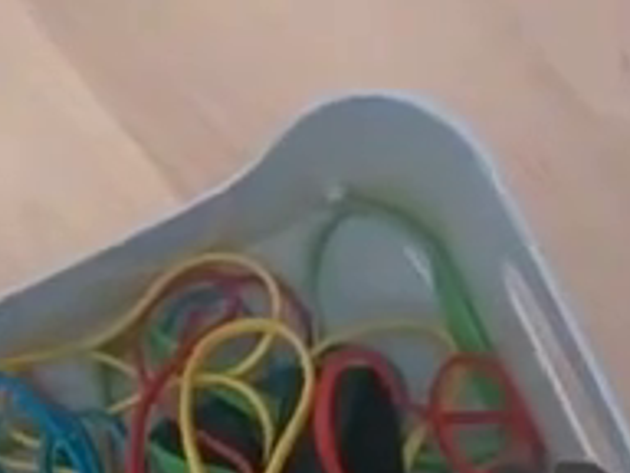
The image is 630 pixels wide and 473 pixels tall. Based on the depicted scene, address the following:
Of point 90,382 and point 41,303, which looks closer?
point 41,303

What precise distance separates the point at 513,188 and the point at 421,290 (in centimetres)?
3.5

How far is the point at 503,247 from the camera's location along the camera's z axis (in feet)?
0.662

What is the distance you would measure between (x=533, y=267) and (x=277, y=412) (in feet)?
0.256

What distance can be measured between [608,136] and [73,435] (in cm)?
14.9

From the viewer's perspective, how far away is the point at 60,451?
25.3 cm

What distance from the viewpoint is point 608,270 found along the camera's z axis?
0.867ft

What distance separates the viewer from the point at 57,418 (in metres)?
0.251

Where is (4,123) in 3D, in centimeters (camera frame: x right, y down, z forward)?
(-7.5, -2.7, 27.7)

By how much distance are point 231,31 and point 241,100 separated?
1.7 cm

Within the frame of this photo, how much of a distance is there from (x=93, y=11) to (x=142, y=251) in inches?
3.17

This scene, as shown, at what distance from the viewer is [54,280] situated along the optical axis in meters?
0.219

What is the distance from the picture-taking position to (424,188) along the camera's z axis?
0.234 meters

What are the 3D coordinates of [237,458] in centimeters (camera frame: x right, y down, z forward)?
(-1.6, 4.8, 22.9)

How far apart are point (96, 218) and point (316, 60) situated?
67 millimetres

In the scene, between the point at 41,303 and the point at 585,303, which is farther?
the point at 585,303

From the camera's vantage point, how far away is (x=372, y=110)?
0.196 meters

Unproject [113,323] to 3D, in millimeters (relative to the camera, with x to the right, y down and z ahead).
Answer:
(-46, 21, 256)

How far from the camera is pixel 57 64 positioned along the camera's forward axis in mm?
278

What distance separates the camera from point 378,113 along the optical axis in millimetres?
197
